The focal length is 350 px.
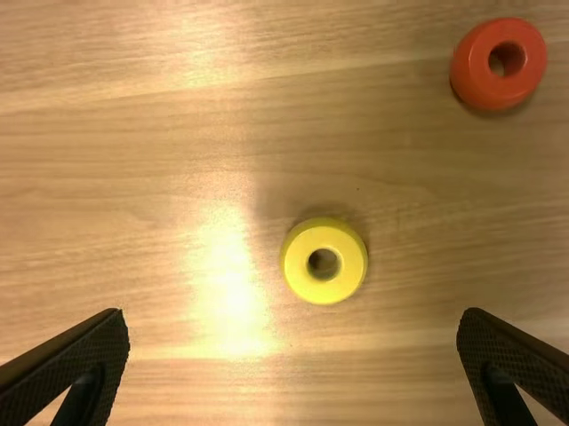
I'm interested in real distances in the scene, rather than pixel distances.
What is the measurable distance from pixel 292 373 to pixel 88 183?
0.561ft

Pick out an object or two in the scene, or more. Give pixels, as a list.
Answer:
- yellow ring [311, 286]
- orange-red ring [471, 80]

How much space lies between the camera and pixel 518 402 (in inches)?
2.46

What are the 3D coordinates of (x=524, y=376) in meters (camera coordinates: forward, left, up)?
(0.060, -0.041, -0.029)

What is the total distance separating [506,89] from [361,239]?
0.340ft

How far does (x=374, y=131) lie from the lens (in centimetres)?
19.5

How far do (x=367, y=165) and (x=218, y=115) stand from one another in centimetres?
9.0

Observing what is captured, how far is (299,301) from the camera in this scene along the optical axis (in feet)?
0.692

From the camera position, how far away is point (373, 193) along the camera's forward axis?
199 mm

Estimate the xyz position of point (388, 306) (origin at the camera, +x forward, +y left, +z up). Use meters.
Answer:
(0.208, -0.061, -0.057)

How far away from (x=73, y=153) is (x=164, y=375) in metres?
0.150

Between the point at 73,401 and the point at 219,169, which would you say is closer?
the point at 73,401

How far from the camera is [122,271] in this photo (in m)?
0.215

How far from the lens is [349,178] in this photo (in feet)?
0.653

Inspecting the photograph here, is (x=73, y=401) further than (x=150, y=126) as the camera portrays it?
No

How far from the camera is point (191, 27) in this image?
7.56 inches

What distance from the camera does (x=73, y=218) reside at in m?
0.212

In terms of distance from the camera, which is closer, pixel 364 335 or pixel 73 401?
pixel 73 401
